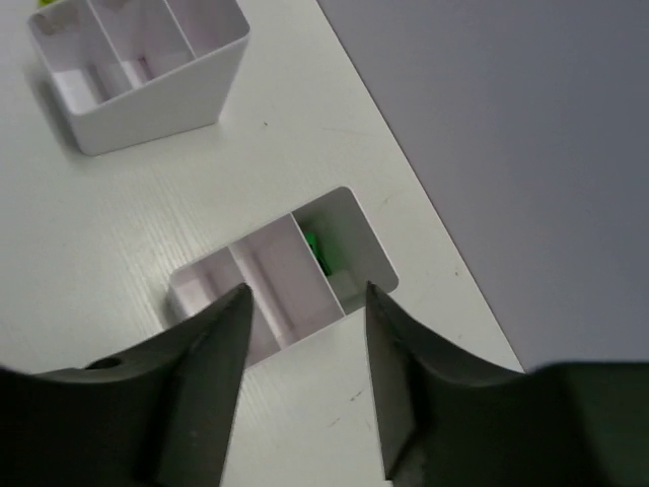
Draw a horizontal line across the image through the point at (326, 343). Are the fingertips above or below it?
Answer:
In the image, the fingertips are above the point at (326, 343).
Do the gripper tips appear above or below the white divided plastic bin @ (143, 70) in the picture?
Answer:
The gripper tips appear below the white divided plastic bin @ (143, 70) in the picture.
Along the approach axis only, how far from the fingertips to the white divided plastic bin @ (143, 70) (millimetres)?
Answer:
Close to 319 mm.
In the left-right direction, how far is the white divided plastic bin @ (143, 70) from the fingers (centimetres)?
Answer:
I'd say 18.4 cm to the left.
